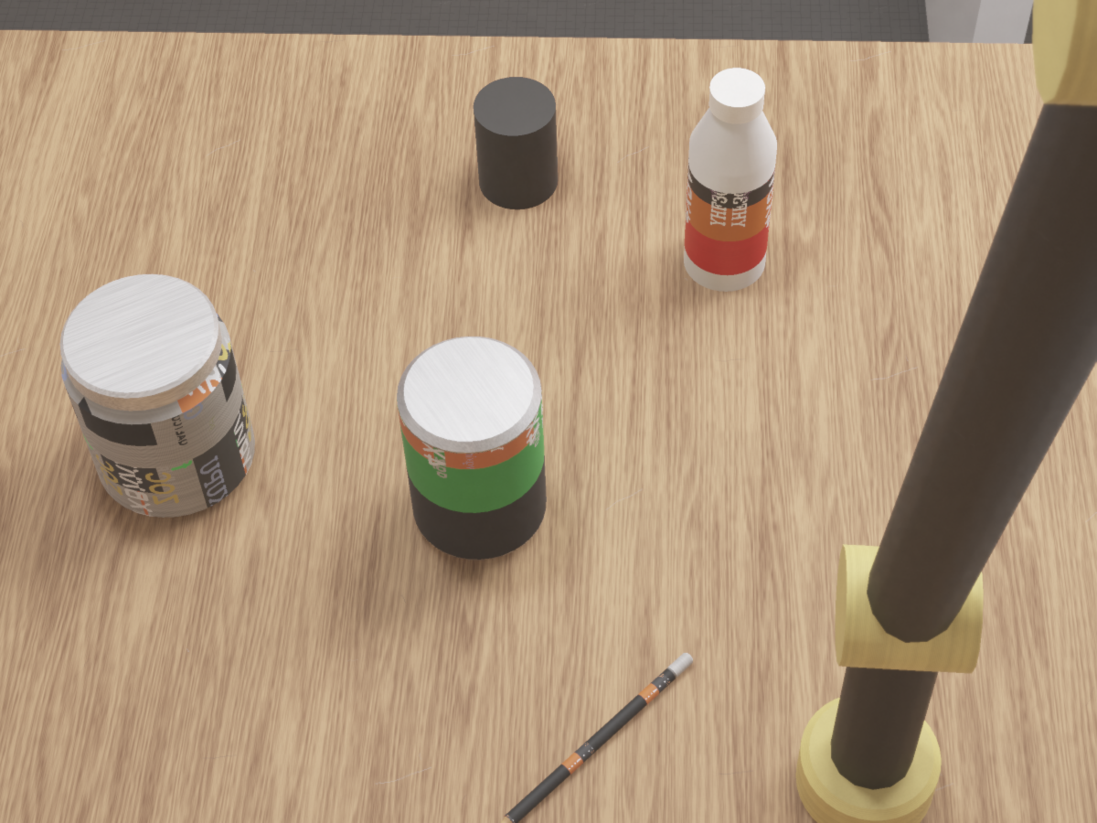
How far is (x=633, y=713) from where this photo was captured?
0.991m

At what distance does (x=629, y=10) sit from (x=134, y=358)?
5.788ft

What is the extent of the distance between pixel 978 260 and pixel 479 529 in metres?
0.365

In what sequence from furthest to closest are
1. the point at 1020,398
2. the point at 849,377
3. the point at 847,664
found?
the point at 849,377 > the point at 847,664 > the point at 1020,398

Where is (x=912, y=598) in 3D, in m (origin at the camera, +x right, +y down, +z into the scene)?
(0.142, 0.073, 0.757)

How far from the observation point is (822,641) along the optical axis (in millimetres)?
1019

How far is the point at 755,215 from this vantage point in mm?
1112

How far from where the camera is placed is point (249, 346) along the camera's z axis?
45.09 inches

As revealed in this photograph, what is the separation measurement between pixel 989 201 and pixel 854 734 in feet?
1.413

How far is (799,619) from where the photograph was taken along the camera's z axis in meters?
1.027

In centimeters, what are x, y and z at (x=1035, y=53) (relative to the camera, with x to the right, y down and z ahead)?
(10.7, -7.9, 42.7)

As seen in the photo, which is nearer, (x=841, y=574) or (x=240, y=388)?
(x=841, y=574)

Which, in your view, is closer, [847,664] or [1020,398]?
[1020,398]

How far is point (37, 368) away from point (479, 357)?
30.0 centimetres

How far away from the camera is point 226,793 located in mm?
976

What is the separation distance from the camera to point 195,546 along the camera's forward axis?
3.489 feet

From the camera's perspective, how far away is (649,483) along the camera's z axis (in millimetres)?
1081
